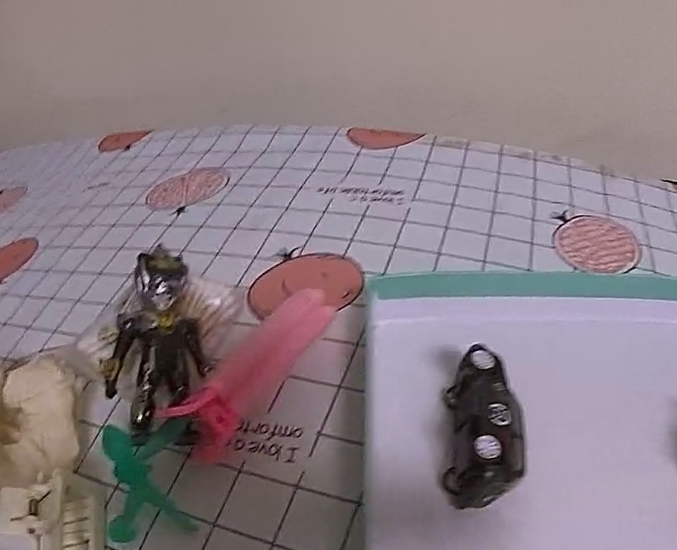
Query: For this image, is the point at 604,421 less than 10 centimeters away from the camera?
Result: nope
Query: Can you tell how far the point at 310,280 is from the camera? Report lengths in cm.
Result: about 32.5 centimeters
Query: distance from the point at 310,280 to the point at 260,512? Report lengths in cm.
Result: about 15.3 centimeters
